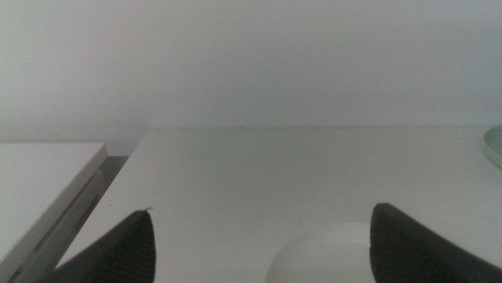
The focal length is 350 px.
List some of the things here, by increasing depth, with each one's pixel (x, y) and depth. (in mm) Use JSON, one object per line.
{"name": "white drawer cabinet", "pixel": [48, 191], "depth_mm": 484}
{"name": "light green bowl", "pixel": [492, 138], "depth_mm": 585}

